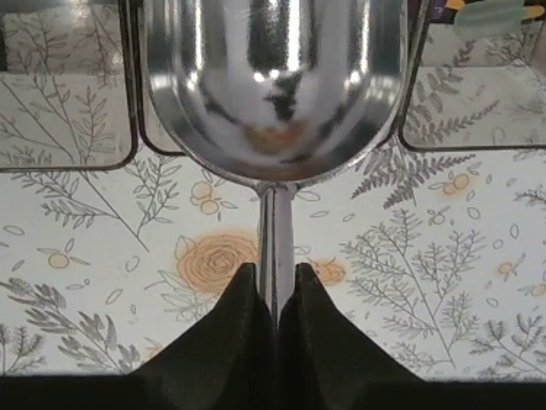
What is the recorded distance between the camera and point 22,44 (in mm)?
203

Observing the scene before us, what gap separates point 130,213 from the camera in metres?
0.259

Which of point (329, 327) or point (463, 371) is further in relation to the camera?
point (463, 371)

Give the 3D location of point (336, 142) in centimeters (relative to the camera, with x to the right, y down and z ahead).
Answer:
(1.3, -1.3, 11.9)

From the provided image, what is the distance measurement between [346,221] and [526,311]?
15.3 centimetres

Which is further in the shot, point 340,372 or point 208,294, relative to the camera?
point 208,294

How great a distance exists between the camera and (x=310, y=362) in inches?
3.27

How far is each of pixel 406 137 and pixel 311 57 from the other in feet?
0.496

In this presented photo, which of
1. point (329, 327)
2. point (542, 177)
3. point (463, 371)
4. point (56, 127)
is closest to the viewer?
point (329, 327)

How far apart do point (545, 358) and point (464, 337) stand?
7.6 centimetres

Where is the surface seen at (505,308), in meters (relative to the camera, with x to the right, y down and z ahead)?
(0.143, 0.064, 0.349)

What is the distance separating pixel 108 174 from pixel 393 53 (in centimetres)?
16.0

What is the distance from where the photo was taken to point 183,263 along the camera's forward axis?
283 millimetres

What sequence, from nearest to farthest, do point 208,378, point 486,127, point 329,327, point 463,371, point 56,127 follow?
point 208,378 → point 329,327 → point 56,127 → point 486,127 → point 463,371

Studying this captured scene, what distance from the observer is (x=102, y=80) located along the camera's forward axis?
217mm

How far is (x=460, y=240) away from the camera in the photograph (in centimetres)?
30.4

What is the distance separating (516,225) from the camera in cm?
30.3

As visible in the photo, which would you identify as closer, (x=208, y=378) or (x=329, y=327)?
(x=208, y=378)

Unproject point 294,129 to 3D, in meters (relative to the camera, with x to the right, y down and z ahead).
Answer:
(0.004, -0.015, 0.117)

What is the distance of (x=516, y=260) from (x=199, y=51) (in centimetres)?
26.5

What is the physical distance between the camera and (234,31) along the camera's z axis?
11.2 centimetres

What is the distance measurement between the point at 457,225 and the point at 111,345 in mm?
196

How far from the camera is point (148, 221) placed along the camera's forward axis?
0.263 meters
